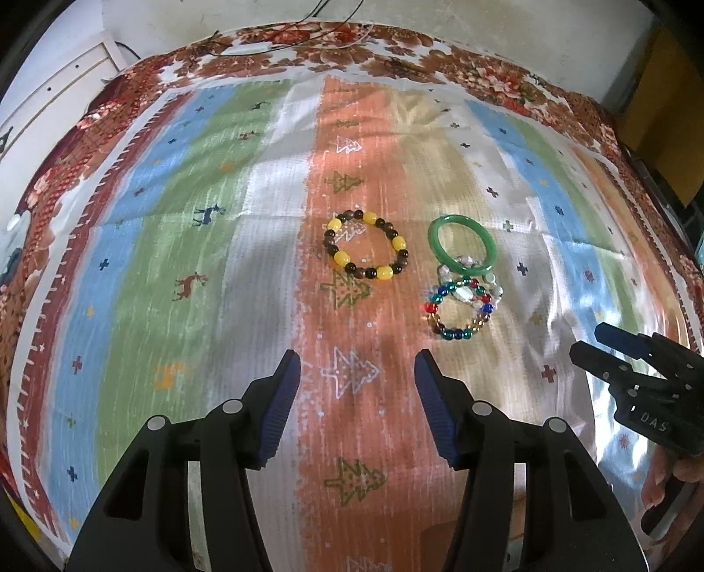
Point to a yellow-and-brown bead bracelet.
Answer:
(367, 246)

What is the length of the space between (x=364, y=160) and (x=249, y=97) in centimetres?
28.5

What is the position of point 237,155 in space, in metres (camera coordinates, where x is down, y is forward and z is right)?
(-0.172, 0.290, -0.152)

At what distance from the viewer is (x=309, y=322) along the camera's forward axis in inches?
8.10

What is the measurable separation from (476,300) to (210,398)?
23.7 cm

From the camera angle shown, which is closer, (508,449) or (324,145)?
(508,449)

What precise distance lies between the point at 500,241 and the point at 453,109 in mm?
342

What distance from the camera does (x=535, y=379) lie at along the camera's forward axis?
0.664ft

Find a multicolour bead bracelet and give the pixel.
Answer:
(457,310)

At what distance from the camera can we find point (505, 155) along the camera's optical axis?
0.360 meters

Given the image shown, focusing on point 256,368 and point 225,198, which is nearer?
point 256,368

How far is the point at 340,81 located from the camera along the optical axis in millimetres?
421

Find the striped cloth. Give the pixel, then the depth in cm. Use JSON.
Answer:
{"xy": [219, 263], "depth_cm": 21.9}

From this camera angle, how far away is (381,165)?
306 mm

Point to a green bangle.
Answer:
[462, 243]

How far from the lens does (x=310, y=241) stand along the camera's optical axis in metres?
0.242

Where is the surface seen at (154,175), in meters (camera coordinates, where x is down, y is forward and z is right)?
(-0.156, 0.266, -0.275)

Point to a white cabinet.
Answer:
(53, 97)

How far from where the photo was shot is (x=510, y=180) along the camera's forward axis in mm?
326

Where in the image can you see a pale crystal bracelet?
(492, 281)

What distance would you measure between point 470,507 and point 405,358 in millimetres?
162

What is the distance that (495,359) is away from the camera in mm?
209

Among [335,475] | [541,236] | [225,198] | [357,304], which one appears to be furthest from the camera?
[541,236]
